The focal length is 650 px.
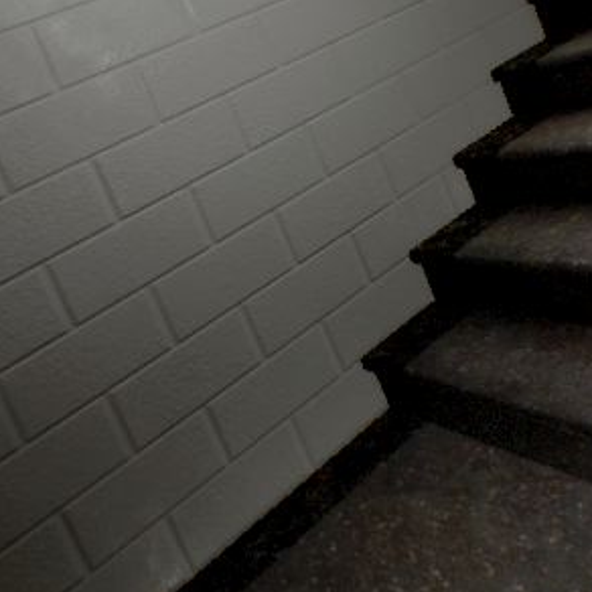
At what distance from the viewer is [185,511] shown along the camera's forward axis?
1671 mm

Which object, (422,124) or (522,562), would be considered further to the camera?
(422,124)

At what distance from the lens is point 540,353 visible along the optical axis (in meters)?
1.67

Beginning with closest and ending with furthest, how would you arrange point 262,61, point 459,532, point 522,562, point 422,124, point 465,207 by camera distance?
point 522,562 → point 459,532 → point 262,61 → point 422,124 → point 465,207

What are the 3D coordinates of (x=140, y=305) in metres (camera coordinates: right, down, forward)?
(-0.37, 0.02, 1.54)

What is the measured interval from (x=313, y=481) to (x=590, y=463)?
66cm

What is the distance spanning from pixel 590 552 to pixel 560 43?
1.48 metres

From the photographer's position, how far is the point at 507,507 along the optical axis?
157cm

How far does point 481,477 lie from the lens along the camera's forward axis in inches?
65.6

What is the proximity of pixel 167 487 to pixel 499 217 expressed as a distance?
1.18 meters

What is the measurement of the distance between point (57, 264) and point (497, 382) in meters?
1.03

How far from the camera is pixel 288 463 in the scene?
6.02ft

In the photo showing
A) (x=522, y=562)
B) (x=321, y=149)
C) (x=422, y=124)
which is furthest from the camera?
(x=422, y=124)

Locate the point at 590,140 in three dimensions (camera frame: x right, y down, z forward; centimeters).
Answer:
(74, -41, 175)

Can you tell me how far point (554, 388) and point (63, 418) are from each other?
1.06m

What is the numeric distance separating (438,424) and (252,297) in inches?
23.3

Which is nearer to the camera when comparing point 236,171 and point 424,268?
point 236,171

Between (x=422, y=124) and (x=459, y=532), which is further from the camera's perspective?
(x=422, y=124)

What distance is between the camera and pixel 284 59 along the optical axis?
1.70 metres

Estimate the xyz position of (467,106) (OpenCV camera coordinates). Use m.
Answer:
(0.54, -0.62, 2.12)

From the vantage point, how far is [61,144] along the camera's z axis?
1.38m

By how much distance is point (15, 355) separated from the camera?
4.54 ft

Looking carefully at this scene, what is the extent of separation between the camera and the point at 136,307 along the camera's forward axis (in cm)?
153
